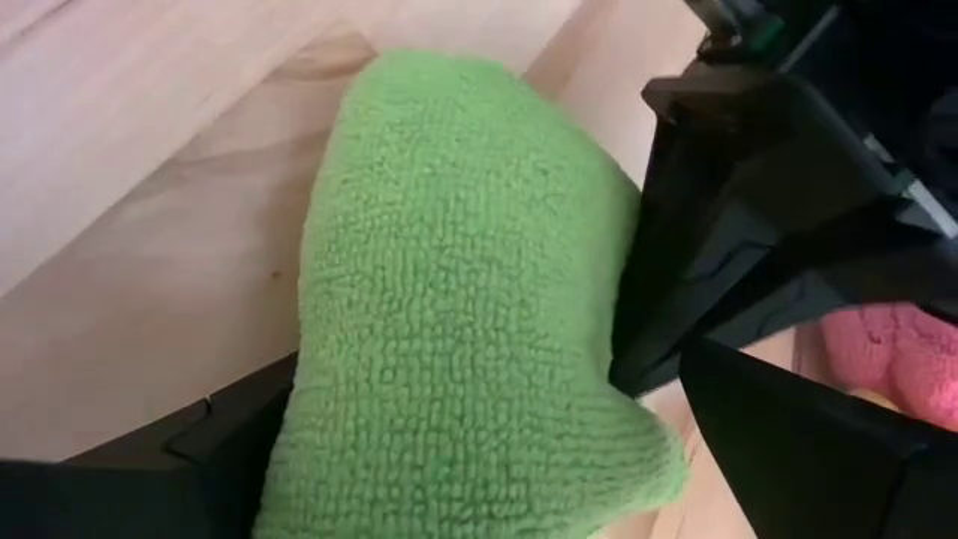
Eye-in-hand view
- If the gripper were to line up with the green towel near (464, 433), would it shift left or right? Answer in JSON.
- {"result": "left"}
